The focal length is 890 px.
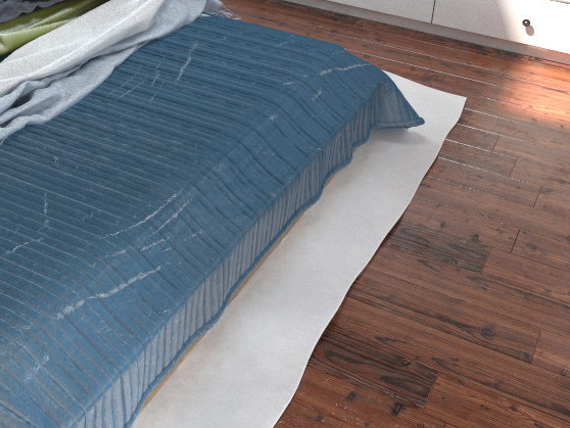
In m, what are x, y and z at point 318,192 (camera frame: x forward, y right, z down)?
(2.47, 0.09, -0.06)

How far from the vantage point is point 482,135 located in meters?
3.05

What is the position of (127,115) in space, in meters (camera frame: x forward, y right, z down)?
(2.29, -0.41, -0.25)

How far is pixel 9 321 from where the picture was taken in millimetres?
1614

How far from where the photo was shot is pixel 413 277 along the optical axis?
235cm

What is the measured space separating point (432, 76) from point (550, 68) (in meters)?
0.51

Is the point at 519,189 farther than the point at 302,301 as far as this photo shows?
Yes

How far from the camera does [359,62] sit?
9.28 ft

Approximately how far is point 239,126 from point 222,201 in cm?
29

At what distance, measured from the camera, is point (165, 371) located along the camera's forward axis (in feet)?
6.13

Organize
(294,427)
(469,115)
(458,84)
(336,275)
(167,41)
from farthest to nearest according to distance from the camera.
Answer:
(458,84)
(469,115)
(167,41)
(336,275)
(294,427)

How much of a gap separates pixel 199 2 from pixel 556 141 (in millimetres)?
1275

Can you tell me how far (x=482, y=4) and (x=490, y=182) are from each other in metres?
1.13

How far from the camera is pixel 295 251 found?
2.36 meters

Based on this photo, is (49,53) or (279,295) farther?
(49,53)

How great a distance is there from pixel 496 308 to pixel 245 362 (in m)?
0.66

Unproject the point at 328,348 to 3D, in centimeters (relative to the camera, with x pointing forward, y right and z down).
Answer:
(210, 9, 29)

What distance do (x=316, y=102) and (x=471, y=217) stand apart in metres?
0.54

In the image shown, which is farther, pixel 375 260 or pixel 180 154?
pixel 375 260

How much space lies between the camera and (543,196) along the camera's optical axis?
2751 millimetres

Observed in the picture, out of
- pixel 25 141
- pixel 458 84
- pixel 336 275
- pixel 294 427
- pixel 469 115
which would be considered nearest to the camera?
pixel 294 427

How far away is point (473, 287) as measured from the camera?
2346 millimetres

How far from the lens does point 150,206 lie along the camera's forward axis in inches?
77.1
